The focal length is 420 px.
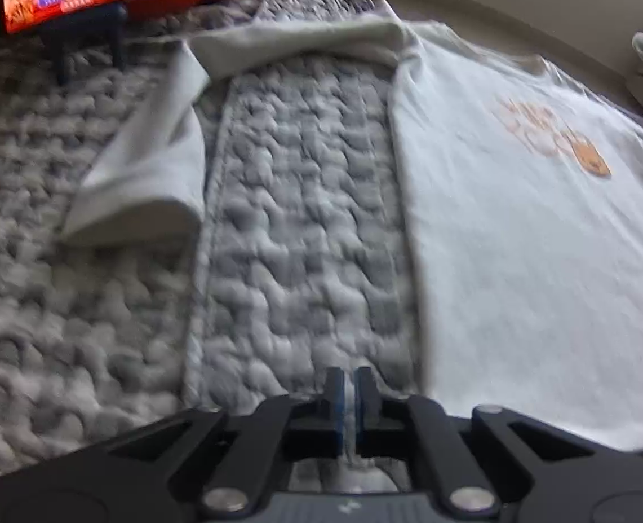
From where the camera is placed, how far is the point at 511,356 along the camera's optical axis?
191 mm

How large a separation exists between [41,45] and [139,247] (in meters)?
0.269

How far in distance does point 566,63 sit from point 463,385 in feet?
7.411

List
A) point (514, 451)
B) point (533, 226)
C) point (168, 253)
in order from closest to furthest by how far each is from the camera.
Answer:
point (514, 451) < point (168, 253) < point (533, 226)

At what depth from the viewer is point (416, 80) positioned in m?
0.325

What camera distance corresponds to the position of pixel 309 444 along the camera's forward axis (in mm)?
92

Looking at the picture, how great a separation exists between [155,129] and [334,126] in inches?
4.66

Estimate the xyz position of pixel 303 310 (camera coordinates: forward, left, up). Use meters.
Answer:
(0.189, 0.008, -0.022)

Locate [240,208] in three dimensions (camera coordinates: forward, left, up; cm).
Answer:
(22.0, 4.3, 2.8)

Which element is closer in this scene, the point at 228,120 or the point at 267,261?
the point at 267,261

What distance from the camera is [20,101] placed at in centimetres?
26.2

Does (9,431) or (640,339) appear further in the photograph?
(640,339)

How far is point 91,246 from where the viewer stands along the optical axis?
8.03 inches

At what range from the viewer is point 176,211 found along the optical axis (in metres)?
0.201

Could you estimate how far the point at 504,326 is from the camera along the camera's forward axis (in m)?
0.200

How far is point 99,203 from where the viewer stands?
194 mm

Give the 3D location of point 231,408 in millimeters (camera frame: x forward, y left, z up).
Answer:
(158, 36, -58)

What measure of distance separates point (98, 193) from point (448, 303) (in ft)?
0.618

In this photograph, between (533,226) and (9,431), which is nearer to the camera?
(9,431)

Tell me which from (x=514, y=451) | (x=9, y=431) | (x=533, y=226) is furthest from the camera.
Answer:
(x=533, y=226)

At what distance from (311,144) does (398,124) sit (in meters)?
0.065

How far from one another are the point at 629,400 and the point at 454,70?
323mm

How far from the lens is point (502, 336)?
7.74 inches
